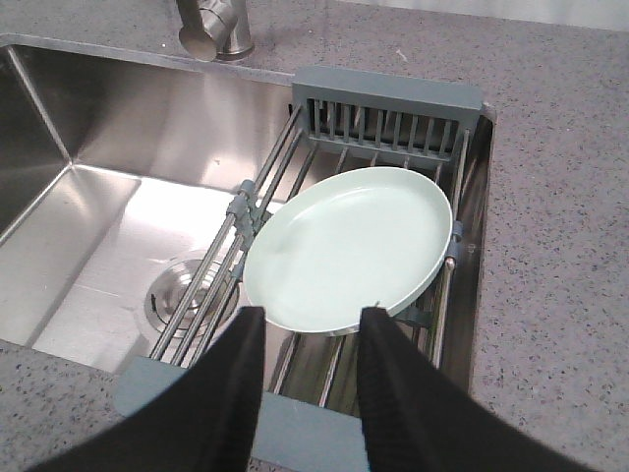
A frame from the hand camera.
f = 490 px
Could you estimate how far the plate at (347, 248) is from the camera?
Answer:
approximately 0.408 m
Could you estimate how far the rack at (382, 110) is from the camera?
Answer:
approximately 0.483 m
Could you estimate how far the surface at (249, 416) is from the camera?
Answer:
approximately 0.095 m
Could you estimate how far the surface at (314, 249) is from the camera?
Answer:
approximately 0.421 m
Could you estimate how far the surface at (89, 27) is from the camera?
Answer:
approximately 0.594 m
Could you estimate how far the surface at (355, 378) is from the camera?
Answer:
approximately 0.366 m
